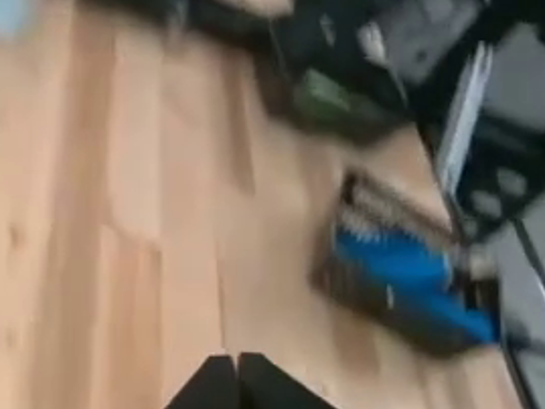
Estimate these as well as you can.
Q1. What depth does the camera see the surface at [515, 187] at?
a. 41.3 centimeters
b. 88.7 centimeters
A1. b

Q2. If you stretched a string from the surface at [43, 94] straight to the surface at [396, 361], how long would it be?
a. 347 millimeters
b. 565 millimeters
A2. a

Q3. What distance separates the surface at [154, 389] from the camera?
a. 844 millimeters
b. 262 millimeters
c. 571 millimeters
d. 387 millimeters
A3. d

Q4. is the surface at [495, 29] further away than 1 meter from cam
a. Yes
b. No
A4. b

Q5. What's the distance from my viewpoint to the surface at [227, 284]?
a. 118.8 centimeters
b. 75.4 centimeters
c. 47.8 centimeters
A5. c

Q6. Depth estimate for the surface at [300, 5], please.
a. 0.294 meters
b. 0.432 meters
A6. b

